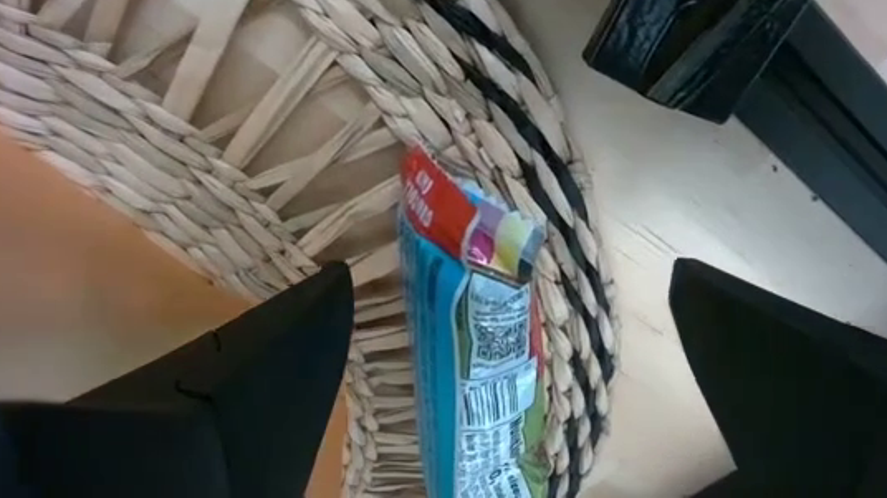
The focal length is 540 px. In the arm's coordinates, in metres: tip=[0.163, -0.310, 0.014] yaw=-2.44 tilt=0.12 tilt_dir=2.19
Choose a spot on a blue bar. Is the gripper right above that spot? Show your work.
Blue bar: at (475, 349)
Where the gripper would land: (527, 286)
Error right in the picture ≈ -0.010 m
Error up in the picture ≈ -0.002 m
Picture right, in the arm's axes = (cos(yaw), sin(yaw)) = (cos(-2.44), sin(-2.44)) = (-0.764, -0.645)
Picture up, in the arm's axes = (-sin(yaw), cos(yaw)) = (0.645, -0.764)
Move = error right × picture right + error up × picture up = -0.010 × (-0.764, -0.645) + (-0.002) × (0.645, -0.764) = (0.006, 0.008) m
Goal = tip + move = (0.163, -0.310) + (0.006, 0.008) = (0.169, -0.302) m
Length of the move = √(0.006² + 0.008²) = 0.010 m
Lined up (within 0.02 m)? 0.010 < 0.02, so yes
